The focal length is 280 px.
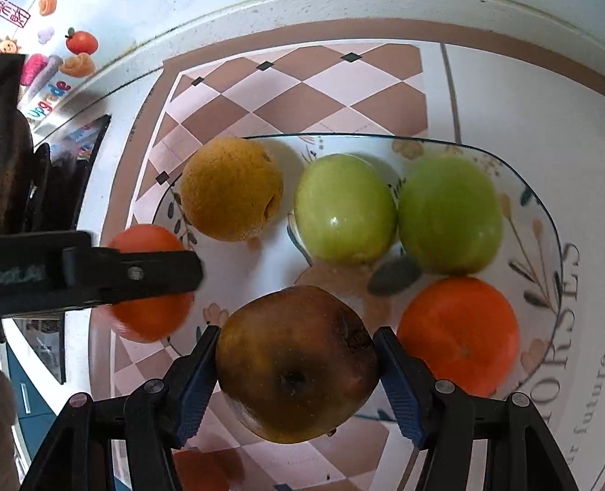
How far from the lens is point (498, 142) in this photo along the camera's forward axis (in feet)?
0.506

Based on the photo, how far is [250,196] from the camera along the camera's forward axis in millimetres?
137

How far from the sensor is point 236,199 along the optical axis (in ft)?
0.447

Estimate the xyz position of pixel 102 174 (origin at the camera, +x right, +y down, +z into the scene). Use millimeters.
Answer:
(-255, -95, 281)

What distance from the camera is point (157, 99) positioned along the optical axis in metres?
0.271

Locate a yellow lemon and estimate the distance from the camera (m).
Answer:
(233, 187), 0.134 m

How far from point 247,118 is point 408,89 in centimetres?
13.5

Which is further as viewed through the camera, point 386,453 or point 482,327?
point 386,453

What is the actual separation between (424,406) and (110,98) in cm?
52.1

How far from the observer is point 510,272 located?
131 millimetres

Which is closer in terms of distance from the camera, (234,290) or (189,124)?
(234,290)

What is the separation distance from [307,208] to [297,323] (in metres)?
0.060

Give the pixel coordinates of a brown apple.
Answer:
(295, 363)

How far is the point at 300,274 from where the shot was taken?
0.565 ft

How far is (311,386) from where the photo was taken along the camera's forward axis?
0.250 feet

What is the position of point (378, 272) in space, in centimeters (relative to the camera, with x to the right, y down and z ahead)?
(4.5, 1.6, 15.8)

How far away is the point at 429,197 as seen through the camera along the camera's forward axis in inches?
4.41

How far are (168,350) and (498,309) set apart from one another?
0.231m

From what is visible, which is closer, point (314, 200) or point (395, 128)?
point (314, 200)

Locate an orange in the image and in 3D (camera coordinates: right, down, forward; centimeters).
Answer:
(457, 336), at (6.3, 3.6, 9.6)
